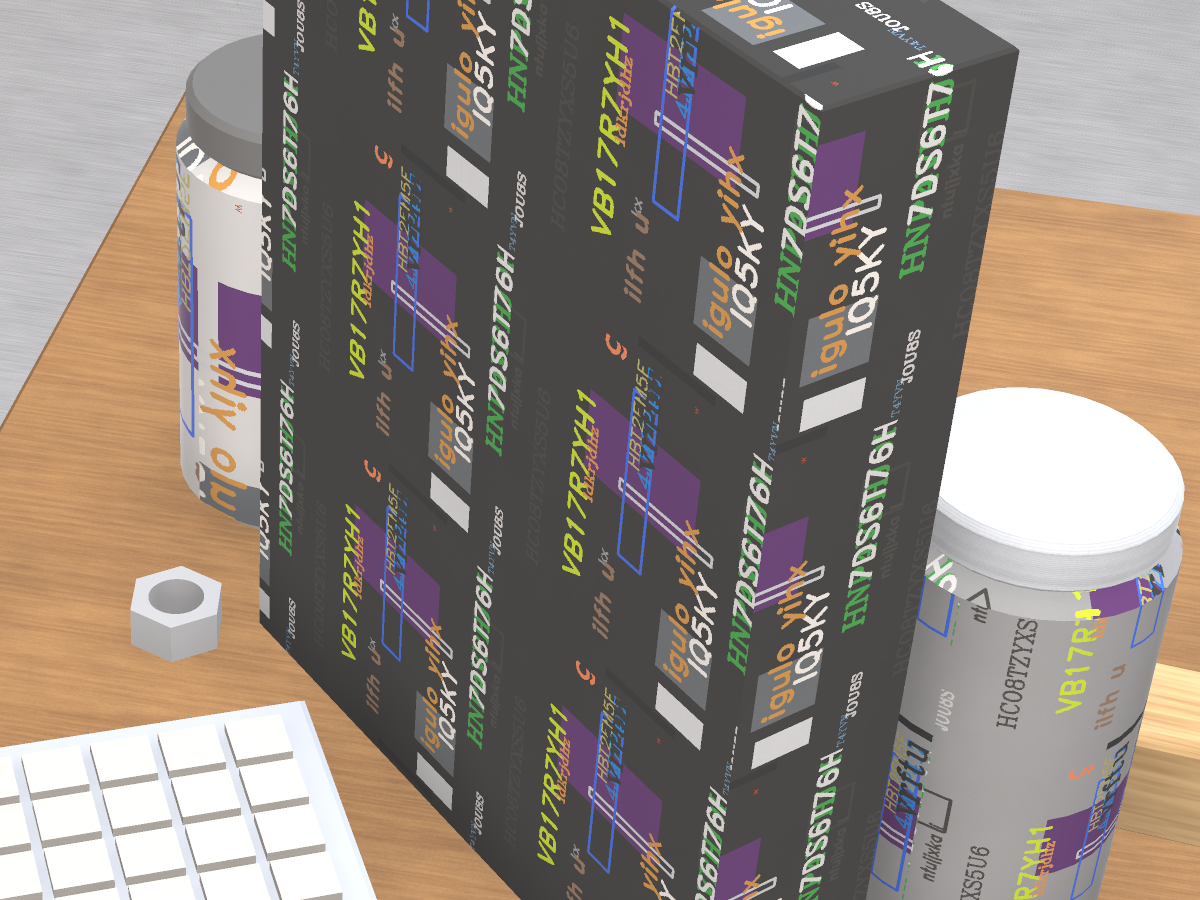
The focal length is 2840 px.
The jar at (1029, 651) has a depth from the camera of 70 cm.
The actual distance between the nut at (176, 613) and the jar at (1029, 651) is close to 29 cm.
Relative to the camera, the nut at (176, 613) sits at a depth of 87 cm.
By my estimate, the surface at (206, 587) is 86 cm from the camera.
